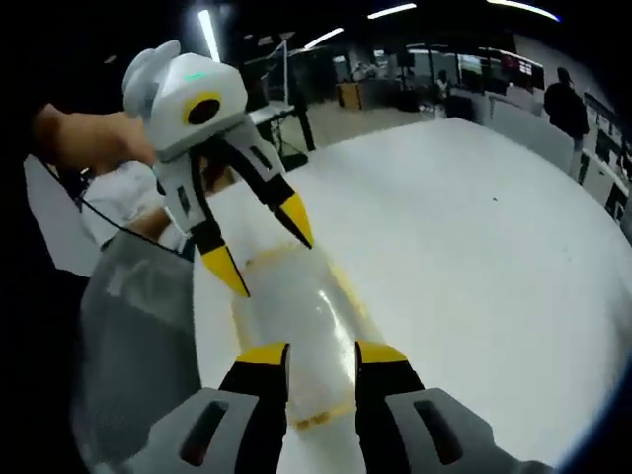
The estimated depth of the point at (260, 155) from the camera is 0.160m.
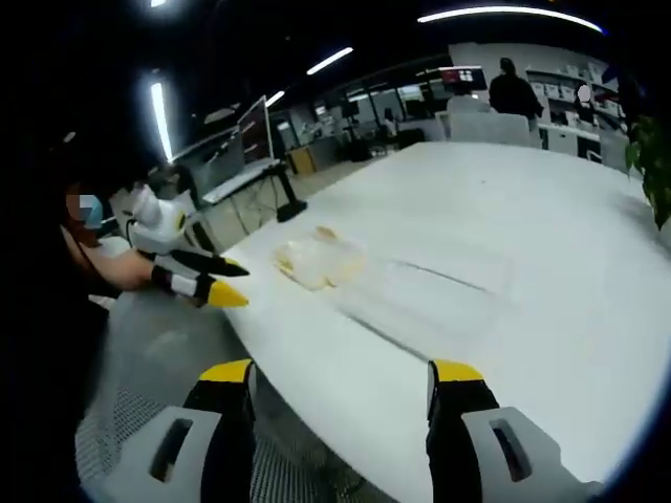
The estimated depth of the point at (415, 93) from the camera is 3.559m.
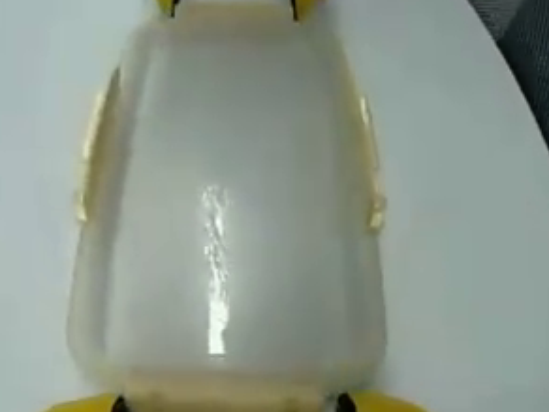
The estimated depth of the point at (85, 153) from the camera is 0.155m.
